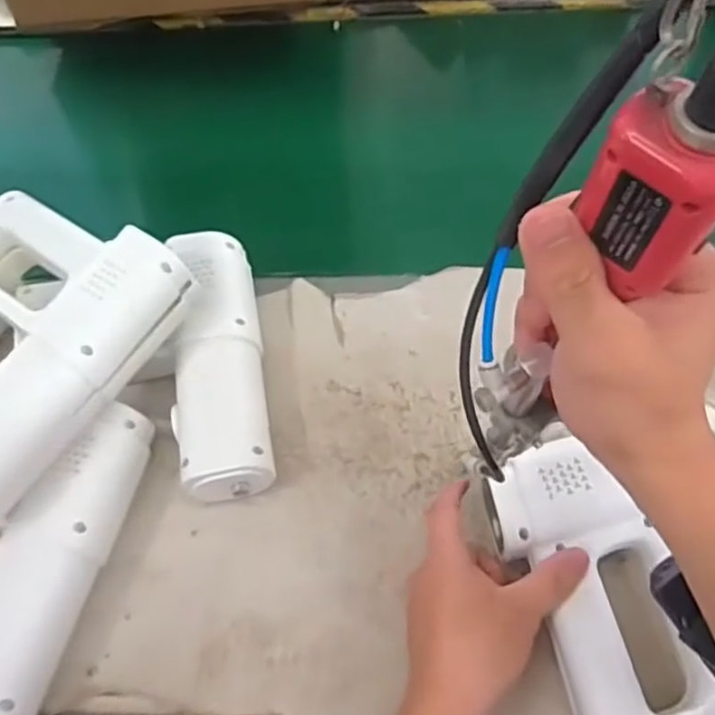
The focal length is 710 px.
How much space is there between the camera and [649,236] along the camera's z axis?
0.21m

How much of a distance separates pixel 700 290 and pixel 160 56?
804mm

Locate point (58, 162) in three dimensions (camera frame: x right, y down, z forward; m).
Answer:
(-0.384, -0.251, 0.907)

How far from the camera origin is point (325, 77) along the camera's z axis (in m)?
0.89

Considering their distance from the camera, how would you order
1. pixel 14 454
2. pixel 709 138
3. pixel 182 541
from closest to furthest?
pixel 709 138 < pixel 14 454 < pixel 182 541

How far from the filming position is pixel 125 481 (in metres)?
0.51

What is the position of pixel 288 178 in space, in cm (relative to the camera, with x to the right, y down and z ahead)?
(-9.0, -23.2, 90.7)

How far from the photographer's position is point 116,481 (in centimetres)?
50.1

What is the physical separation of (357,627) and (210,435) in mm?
162

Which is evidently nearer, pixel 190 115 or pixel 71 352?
pixel 71 352

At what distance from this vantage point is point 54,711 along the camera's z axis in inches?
18.35

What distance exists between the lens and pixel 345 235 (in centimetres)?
101.1

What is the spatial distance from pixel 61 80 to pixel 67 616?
2.252 ft

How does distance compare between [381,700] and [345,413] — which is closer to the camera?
[381,700]

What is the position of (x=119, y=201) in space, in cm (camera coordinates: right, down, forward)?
(-30.3, -20.0, 90.2)

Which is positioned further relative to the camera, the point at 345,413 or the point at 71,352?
the point at 345,413

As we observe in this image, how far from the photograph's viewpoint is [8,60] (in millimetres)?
874

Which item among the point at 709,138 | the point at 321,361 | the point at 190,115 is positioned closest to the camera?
the point at 709,138

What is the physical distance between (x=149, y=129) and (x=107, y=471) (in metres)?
0.53

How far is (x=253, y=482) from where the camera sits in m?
0.50

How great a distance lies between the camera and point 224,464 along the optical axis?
0.49 metres

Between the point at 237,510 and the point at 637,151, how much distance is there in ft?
1.32

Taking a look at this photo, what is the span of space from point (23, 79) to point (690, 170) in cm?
90.7
